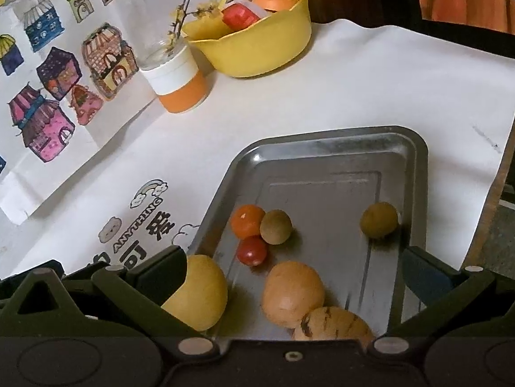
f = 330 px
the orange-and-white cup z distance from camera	453 millimetres
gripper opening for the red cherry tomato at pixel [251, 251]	26 millimetres
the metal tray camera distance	318 millimetres
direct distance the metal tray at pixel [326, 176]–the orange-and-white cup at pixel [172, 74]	289 millimetres
